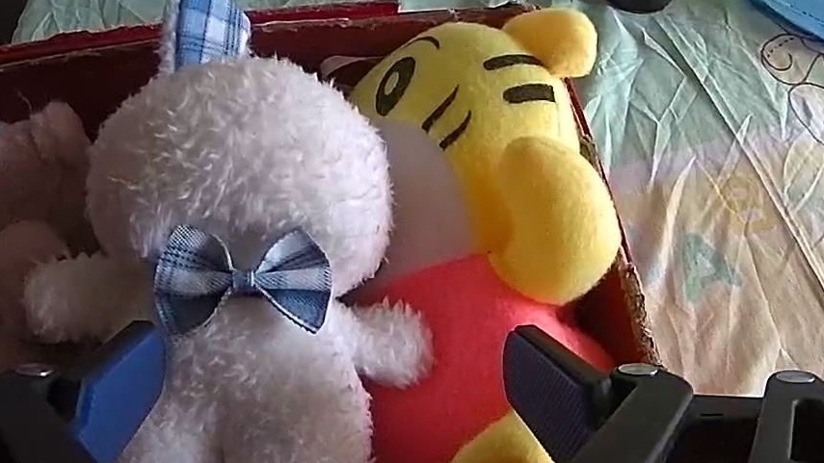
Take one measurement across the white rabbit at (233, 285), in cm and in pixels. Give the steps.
True size ~ 9.4 cm
Endpoints: (85, 207), (416, 382)
Size in pixels = sqrt((416 - 85)**2 + (382 - 207)**2) = 374 px
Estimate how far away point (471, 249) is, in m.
0.19
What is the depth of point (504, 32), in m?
0.22
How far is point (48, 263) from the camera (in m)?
0.17
